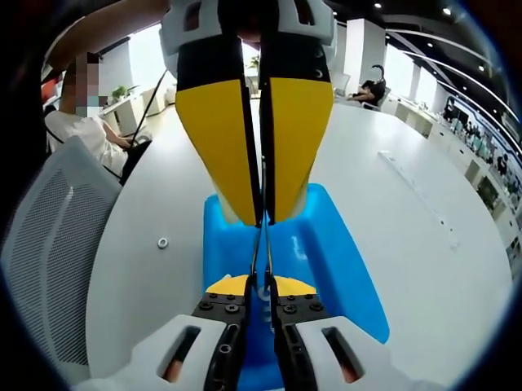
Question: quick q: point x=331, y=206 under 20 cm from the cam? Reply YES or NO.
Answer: YES

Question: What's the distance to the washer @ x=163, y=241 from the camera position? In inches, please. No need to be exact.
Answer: I'd say 7 in.

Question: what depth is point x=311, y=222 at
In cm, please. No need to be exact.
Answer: That's 19 cm.

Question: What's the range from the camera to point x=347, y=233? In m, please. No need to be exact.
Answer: Around 0.13 m.

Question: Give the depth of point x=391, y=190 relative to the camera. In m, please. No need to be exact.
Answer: Roughly 0.25 m from the viewpoint.

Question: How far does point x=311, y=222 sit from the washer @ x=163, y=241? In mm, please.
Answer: roughly 179 mm

